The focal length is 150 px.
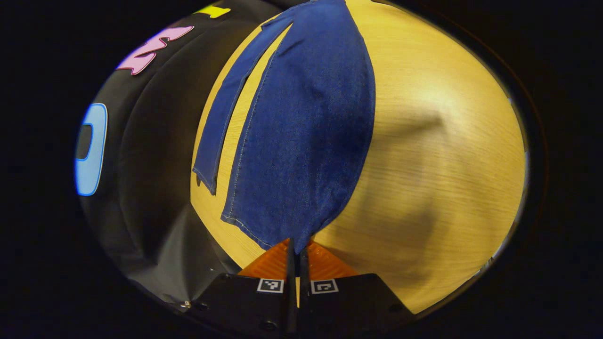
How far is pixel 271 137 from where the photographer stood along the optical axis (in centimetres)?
16.1

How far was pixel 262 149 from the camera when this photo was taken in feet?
0.557

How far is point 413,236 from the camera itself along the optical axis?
7.7 cm

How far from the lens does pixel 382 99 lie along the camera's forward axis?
0.301 ft

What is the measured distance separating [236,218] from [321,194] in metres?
0.153

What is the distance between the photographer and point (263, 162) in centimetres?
16.9

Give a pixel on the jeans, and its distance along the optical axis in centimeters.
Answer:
(306, 127), 13.1 centimeters

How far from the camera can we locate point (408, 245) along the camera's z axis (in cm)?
7.8

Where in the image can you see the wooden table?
(438,155)

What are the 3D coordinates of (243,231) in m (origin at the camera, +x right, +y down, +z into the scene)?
(-0.084, 0.097, 0.194)

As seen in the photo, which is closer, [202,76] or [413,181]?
[413,181]

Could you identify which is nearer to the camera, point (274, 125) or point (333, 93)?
point (333, 93)

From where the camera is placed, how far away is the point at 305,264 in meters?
0.088

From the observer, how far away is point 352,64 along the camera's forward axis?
98 millimetres

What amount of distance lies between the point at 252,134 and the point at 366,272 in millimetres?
216

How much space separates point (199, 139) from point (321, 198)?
44.1 cm

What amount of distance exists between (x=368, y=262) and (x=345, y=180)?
0.084 metres

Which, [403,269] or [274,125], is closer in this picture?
[403,269]

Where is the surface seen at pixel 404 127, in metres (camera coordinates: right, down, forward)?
(0.074, -0.037, 0.084)
